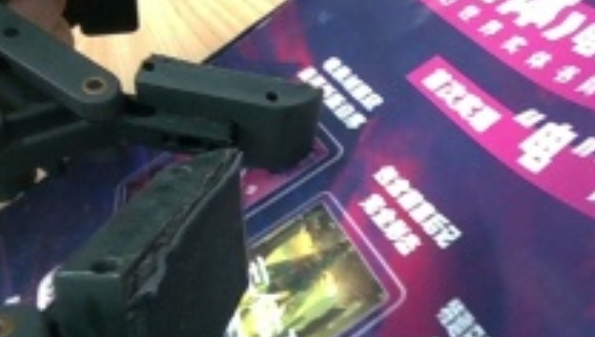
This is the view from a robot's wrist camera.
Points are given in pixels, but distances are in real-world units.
(1) Judging from the image, how far is the spot at pixel (296, 104) from the spot at pixel (387, 78)? A rough figure will do.
Solution: approx. 30 mm
(2) What's the range from the camera to the spot at pixel (341, 24)? A rough figure will do.
Solution: approx. 170 mm
(3) How far apart, point to point, are the spot at pixel (344, 132) and the spot at pixel (544, 41)? A rough figure will do.
Solution: approx. 52 mm
